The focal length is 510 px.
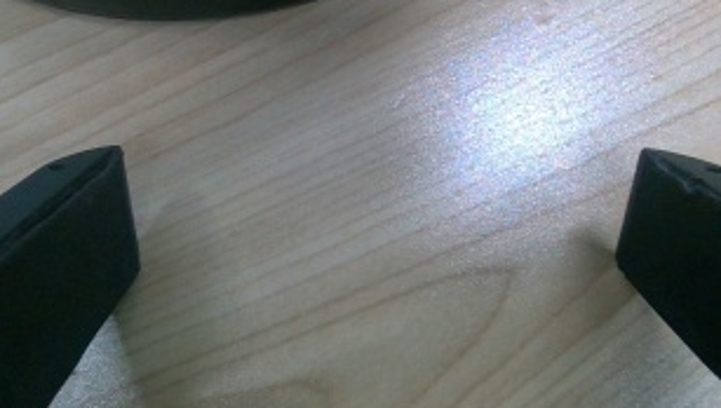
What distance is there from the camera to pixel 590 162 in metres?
0.11

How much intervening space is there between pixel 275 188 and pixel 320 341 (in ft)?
0.10

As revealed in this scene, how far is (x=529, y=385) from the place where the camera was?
0.09 metres

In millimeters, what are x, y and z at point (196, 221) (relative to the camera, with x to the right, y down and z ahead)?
(-32, 3, 98)

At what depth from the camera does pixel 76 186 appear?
0.07 m

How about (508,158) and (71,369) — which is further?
(508,158)

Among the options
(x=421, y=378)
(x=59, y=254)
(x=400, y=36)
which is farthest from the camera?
(x=400, y=36)

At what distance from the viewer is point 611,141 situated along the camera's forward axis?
0.11m

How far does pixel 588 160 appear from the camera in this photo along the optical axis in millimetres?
106

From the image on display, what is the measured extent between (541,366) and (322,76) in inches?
2.84

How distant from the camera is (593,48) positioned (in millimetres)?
116

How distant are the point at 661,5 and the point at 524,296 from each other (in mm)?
81

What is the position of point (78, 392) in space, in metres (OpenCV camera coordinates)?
(-0.048, 0.032, 0.087)

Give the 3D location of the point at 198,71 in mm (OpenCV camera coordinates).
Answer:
(-36, -29, 110)

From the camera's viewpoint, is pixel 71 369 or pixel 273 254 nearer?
pixel 71 369

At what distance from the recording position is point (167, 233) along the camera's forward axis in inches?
3.83

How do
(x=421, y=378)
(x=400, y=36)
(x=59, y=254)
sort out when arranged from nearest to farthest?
(x=59, y=254) → (x=421, y=378) → (x=400, y=36)

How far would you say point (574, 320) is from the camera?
0.313 ft

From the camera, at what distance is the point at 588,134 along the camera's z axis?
108mm

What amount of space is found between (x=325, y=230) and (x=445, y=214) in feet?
0.08

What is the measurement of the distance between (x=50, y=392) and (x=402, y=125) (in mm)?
76

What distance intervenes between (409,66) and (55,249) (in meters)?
0.08
